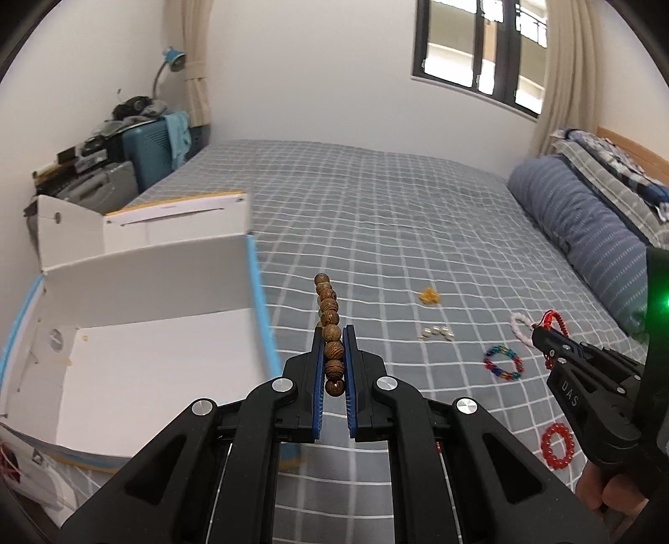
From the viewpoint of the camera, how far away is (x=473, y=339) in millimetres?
334

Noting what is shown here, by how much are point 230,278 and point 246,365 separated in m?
0.11

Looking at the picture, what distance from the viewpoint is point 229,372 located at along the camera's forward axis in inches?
10.56

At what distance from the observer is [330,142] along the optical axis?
1.10 m

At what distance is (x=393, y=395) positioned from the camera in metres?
0.07

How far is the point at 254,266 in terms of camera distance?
244 mm

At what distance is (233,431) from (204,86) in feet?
4.57

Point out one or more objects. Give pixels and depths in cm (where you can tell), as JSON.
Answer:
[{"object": "pale pink bracelet", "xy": [516, 329]}, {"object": "bed", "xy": [376, 209], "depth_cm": 69.5}, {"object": "wooden bead bracelet", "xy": [330, 330]}, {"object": "open white box", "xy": [159, 359], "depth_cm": 26.1}, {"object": "multicoloured bead bracelet", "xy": [503, 362]}, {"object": "red bead bracelet", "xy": [557, 445]}]

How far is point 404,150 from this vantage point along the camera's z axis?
108.2cm

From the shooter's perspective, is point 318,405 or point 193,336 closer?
point 318,405

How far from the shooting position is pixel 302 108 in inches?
39.77

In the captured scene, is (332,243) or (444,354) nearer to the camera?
(444,354)

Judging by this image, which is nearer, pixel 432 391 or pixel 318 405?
pixel 318 405

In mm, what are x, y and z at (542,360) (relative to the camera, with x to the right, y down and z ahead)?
(340, 139, 295)

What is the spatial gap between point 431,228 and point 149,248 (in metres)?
0.62

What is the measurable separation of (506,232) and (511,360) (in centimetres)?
54.7

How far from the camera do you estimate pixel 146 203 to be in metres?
0.66

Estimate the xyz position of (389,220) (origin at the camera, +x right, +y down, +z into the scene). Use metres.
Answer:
(0.147, -0.141, 0.650)
